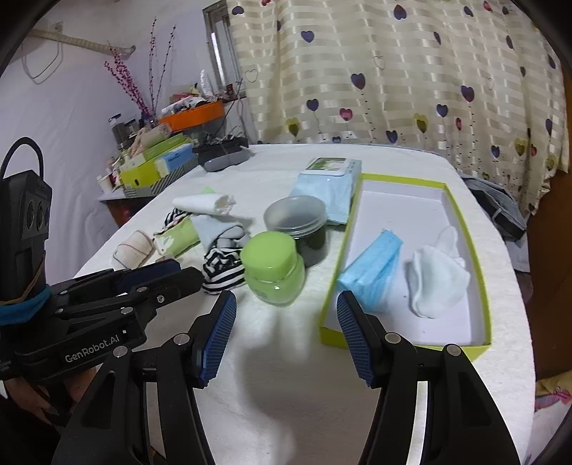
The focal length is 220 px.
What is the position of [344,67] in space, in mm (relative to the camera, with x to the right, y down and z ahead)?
(211, -600, 574)

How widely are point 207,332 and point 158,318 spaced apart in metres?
0.193

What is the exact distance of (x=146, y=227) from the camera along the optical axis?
0.408 m

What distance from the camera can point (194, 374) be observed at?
6.2 centimetres

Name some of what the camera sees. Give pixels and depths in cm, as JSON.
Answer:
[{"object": "box", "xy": [333, 336], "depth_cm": 16.1}, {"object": "blue mask", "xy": [372, 268], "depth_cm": 18.8}, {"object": "white cloth", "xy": [436, 283], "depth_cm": 14.9}]

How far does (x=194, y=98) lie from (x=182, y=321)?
917mm

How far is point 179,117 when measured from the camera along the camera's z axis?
74.0 cm

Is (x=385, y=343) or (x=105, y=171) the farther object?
(x=105, y=171)

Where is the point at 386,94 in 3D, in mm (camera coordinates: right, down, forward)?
(336, -475, 548)

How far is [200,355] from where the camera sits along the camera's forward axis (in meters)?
0.069

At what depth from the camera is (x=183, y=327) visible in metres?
0.210

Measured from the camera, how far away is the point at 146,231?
0.394 m

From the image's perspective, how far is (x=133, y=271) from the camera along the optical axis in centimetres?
14.9

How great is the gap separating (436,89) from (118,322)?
88.1 centimetres

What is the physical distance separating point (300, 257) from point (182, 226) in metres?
0.203

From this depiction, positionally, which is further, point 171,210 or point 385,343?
point 171,210

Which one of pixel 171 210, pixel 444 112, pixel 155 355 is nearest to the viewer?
pixel 155 355

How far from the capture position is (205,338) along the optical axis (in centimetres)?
7.7
